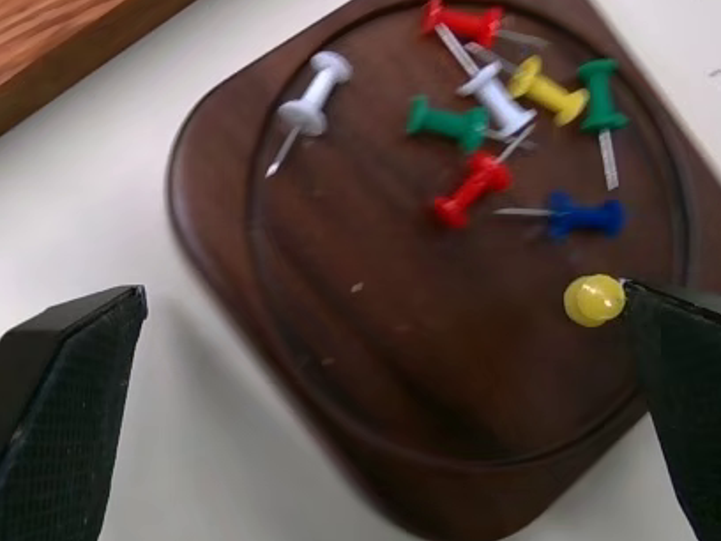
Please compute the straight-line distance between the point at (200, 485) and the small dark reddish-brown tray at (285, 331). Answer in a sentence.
distance from the point at (200, 485) to the small dark reddish-brown tray at (285, 331) is roughly 28 mm
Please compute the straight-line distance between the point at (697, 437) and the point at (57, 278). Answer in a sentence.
distance from the point at (697, 437) to the point at (57, 278) is roughly 96 mm
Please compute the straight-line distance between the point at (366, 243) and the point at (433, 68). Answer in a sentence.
distance from the point at (366, 243) to the point at (433, 68) is roughly 35 mm
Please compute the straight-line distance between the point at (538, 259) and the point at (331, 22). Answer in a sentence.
distance from the point at (538, 259) to the point at (331, 22) is roughly 56 mm
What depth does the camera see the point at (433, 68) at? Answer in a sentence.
The range from the camera to the point at (433, 68) is 127 mm.
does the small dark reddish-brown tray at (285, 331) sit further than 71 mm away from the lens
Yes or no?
Yes
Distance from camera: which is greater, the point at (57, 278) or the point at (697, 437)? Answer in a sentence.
Between the point at (57, 278) and the point at (697, 437), the object deeper in the scene is the point at (57, 278).
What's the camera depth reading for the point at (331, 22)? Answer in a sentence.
The image puts the point at (331, 22) at a depth of 122 mm.
